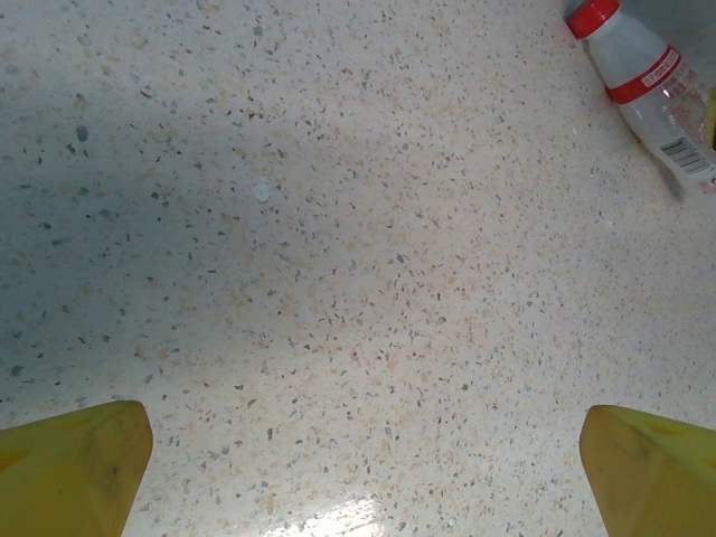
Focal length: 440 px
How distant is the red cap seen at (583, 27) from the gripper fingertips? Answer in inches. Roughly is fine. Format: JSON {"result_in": 14}
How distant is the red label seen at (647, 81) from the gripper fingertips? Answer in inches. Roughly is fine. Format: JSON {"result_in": 14}
